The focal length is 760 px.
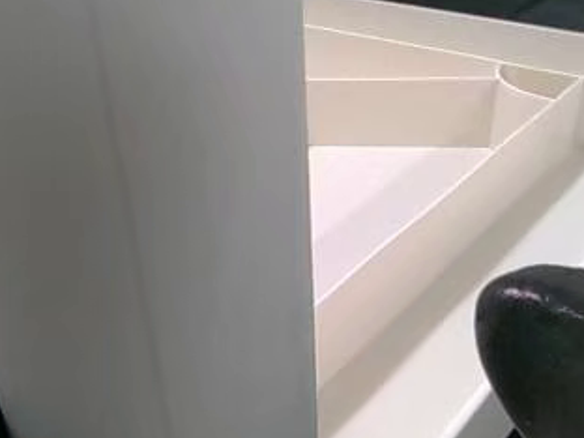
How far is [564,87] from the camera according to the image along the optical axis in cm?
36.3

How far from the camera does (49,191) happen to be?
0.187ft

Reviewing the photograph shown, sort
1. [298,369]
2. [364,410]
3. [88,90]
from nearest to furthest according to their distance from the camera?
[88,90] < [298,369] < [364,410]

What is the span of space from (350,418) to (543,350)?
15.8 cm

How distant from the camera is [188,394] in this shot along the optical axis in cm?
6.6

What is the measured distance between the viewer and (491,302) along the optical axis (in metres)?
0.097

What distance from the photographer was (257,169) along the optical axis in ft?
0.205

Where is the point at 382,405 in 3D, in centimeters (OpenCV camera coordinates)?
(2.8, 5.9, 24.1)

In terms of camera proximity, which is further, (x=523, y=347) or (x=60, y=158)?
(x=523, y=347)

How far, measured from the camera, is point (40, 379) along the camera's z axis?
6.5cm

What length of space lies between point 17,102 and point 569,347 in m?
0.061

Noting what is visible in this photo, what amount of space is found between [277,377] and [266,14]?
3.3 centimetres

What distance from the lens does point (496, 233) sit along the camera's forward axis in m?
0.314

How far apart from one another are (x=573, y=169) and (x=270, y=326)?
309 millimetres

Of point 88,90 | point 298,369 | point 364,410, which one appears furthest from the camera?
point 364,410

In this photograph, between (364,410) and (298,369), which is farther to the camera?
(364,410)

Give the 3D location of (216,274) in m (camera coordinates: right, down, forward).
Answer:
(-0.006, 0.005, 0.063)

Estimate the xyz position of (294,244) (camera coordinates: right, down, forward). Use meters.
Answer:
(0.000, 0.002, 0.070)

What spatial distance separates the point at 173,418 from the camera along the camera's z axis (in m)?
0.067

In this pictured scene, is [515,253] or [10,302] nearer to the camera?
[10,302]

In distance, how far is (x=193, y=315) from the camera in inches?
2.49
